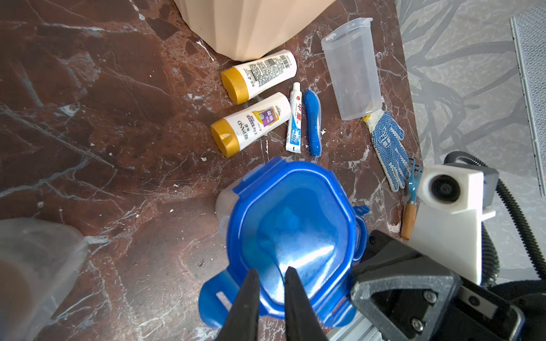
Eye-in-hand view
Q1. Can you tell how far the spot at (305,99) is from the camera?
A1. 0.327 m

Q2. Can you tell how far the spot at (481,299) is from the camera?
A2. 0.133 m

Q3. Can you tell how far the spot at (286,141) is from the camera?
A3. 0.298 m

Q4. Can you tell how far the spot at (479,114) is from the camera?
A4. 0.516 m

